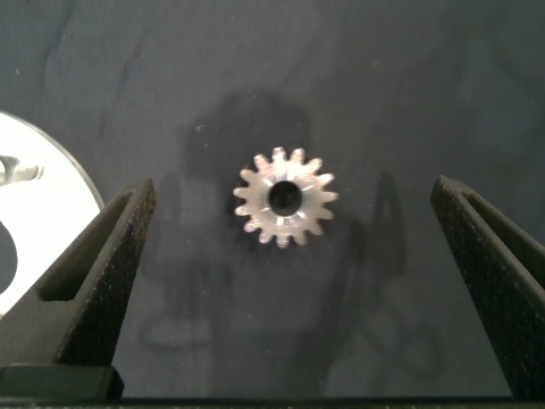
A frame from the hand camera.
camera-to-loose gear located at (285, 200) distance	168 mm
3D distance between the spot at pixel (304, 22) and the loose gear located at (285, 200)	80 mm
depth of the spot at pixel (204, 161)	173 mm
further back: the spot at pixel (304, 22) or the spot at pixel (295, 322)	The spot at pixel (295, 322)
depth of the spot at pixel (259, 376)	196 mm
